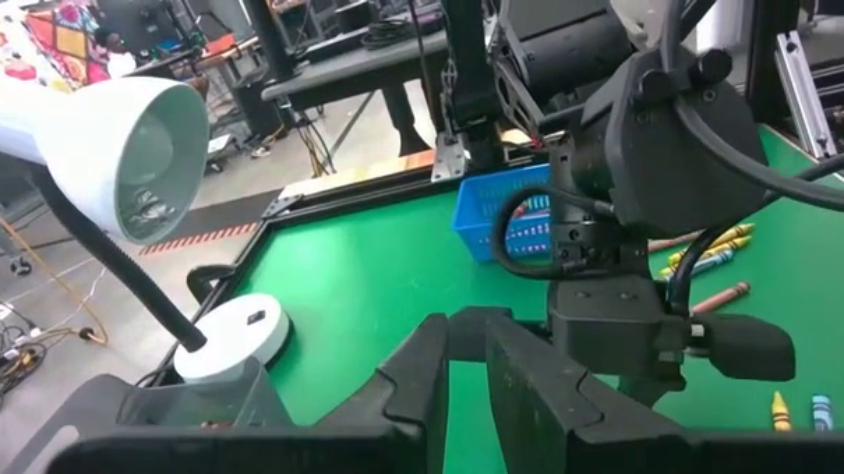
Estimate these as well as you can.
Seen from the camera, would moving leftward make the gripper's sideways miss of the yellow crayon at pixel <777, 409> worse?
(A) no
(B) yes

(B) yes

Which way, right or left, is the correct direction to pan the camera to centre the yellow crayon at pixel <777, 409>?
(A) left
(B) right

(B) right

